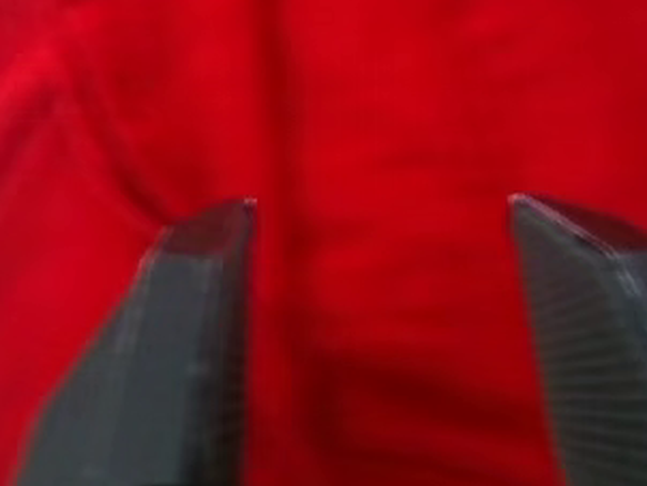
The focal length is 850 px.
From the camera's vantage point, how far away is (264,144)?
5.29 inches

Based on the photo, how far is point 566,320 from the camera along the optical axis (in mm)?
82

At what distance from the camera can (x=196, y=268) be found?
0.07m

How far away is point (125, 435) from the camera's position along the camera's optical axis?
2.44 inches

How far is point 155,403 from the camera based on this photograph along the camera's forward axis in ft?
0.21

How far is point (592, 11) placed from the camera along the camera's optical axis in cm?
13.6

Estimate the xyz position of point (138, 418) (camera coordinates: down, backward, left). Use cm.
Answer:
(1.3, -6.3, 1.4)

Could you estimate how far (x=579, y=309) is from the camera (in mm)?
79

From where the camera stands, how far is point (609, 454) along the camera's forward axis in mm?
73

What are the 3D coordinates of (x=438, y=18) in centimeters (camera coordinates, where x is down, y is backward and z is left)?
(-3.9, -14.6, -2.0)

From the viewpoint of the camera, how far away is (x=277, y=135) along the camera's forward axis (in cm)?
13.5

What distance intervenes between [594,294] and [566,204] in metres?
0.02

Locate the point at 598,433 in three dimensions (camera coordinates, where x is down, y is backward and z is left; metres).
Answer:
(0.016, -0.075, -0.023)
